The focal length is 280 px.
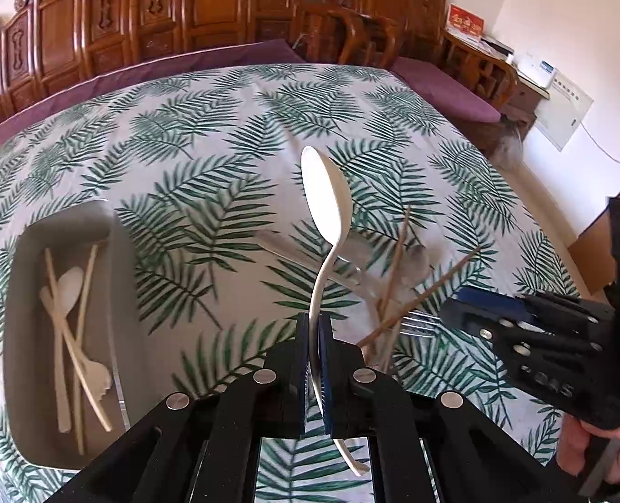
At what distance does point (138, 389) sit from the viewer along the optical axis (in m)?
0.14

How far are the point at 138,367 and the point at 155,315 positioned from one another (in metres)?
0.05

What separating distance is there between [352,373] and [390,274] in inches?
7.16

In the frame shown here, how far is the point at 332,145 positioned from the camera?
350mm

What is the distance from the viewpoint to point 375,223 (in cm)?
28.3

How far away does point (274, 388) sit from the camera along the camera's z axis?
0.08 m

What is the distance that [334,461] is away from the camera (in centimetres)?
15.7

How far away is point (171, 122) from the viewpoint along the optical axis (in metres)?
0.34

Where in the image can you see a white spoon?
[326, 197]

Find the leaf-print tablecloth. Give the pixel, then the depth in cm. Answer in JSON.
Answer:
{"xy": [205, 156], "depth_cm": 30.7}

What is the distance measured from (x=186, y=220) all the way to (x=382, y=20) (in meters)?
0.79

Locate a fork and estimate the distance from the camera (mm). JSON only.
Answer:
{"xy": [419, 322], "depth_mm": 227}

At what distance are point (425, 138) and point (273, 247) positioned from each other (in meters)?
0.33

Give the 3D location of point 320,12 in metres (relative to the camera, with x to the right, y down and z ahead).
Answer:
(0.031, -0.781, 0.664)

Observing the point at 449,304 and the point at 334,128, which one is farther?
the point at 334,128

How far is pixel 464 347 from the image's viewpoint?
218mm

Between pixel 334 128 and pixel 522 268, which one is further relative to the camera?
pixel 334 128

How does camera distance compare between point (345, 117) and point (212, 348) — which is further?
point (345, 117)

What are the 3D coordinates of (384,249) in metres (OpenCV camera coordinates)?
(0.073, -0.002, 0.265)

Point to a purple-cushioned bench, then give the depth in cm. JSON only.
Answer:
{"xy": [442, 88], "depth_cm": 84.4}

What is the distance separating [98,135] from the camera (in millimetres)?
316
